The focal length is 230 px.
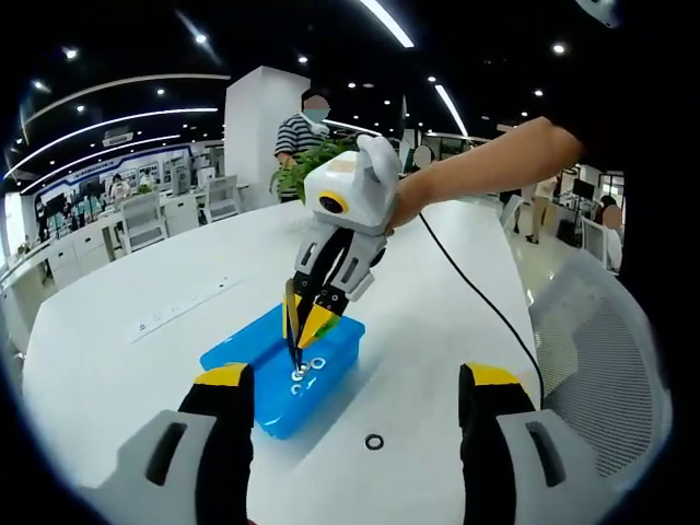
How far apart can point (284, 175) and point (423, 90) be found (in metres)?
4.45

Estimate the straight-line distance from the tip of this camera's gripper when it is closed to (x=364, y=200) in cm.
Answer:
12.6

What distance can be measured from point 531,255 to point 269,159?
13.674ft

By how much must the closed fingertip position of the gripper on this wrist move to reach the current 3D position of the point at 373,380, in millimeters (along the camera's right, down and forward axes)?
(19, 82, 139)

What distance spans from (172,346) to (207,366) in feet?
0.47

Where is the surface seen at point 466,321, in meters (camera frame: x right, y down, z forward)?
(0.192, 0.099, 0.357)

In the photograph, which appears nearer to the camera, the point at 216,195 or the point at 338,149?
the point at 338,149

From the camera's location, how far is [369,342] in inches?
12.48

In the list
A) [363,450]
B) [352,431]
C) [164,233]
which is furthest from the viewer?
[164,233]

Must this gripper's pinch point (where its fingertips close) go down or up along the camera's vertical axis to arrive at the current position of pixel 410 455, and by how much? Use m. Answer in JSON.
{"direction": "down", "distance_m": 0.127}

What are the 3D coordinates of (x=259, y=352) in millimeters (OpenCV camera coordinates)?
(-126, 118, 272)

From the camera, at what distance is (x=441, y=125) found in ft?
15.55

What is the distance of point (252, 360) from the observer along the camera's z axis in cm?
26.0

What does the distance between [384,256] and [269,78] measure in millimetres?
3520

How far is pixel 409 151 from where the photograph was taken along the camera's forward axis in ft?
5.99

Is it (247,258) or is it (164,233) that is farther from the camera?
(164,233)

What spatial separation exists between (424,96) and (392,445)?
17.303ft

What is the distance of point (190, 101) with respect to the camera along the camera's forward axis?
2820 millimetres

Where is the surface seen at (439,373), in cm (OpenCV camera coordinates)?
(10.8, 14.1, 26.0)

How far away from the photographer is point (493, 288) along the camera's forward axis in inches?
17.87

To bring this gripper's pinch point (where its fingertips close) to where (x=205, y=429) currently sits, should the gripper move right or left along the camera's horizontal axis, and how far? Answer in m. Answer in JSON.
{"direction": "left", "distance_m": 0.050}

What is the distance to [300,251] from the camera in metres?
0.24

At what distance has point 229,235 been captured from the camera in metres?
0.75

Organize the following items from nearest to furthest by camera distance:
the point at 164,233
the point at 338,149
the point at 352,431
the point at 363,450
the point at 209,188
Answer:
1. the point at 363,450
2. the point at 352,431
3. the point at 338,149
4. the point at 164,233
5. the point at 209,188

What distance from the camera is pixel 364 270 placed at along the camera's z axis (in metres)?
0.21

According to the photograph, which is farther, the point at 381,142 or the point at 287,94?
the point at 287,94

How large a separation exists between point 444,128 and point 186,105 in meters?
6.04
